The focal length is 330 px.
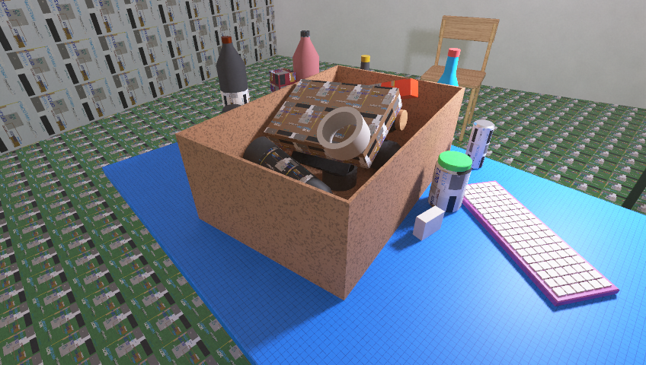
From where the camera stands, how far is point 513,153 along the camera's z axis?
8.269 ft

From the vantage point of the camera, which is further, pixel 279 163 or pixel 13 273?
pixel 13 273

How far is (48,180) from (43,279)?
99.7cm

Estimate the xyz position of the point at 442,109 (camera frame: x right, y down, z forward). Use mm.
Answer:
(272, -165, 749)

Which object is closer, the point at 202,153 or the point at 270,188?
the point at 270,188

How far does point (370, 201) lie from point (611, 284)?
47.2cm

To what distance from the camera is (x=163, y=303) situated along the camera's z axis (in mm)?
1442

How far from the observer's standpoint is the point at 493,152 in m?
2.531

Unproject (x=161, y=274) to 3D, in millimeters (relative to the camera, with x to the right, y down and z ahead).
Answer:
(-769, 440, 1569)

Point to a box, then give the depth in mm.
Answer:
(324, 99), 818 mm

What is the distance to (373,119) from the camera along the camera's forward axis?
28.50 inches

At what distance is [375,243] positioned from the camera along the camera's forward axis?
643 millimetres

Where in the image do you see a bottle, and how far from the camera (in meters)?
[231, 74], 1.007 meters

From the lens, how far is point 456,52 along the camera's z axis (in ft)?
2.875

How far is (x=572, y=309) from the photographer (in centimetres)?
57.4

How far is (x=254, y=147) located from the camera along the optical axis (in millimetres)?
695

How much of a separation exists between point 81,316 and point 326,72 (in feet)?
4.652

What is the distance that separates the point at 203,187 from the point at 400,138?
24.82 inches

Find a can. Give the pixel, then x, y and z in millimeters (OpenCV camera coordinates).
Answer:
(479, 142), at (427, -109, 901)

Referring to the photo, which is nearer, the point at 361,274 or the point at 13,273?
the point at 361,274
